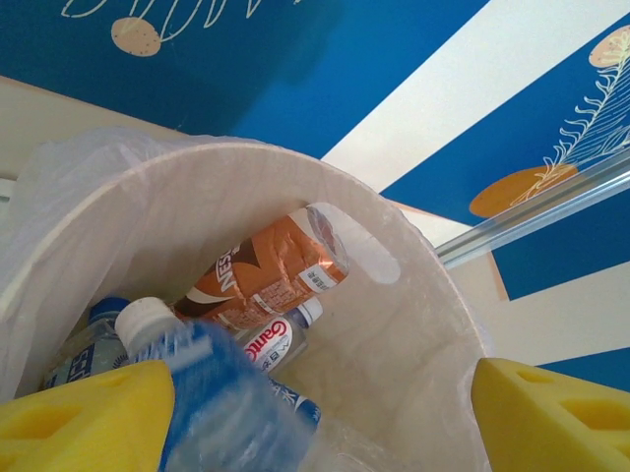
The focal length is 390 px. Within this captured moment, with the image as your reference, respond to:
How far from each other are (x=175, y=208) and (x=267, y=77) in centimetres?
19.8

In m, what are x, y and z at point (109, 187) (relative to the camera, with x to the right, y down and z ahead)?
(-0.079, -0.018, 0.147)

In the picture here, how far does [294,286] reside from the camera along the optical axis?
243 mm

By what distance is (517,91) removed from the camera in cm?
41.1

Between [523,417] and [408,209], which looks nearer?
[523,417]

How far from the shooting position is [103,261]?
0.604ft

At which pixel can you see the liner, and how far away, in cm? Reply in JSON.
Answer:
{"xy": [50, 187], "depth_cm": 14.8}

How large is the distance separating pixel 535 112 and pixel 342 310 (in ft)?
1.097

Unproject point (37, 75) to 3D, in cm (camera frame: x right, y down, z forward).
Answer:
(-23.0, -13.3, 31.7)

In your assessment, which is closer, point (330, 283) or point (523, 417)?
point (523, 417)

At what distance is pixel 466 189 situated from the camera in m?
0.583

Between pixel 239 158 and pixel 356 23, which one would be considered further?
pixel 356 23

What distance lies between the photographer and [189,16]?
29.4 centimetres

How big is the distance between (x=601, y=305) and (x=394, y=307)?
1.502ft

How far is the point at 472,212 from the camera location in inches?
25.89

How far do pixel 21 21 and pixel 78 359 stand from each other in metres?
0.247

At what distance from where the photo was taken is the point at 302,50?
33.3 cm

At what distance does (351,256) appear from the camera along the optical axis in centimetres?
28.7
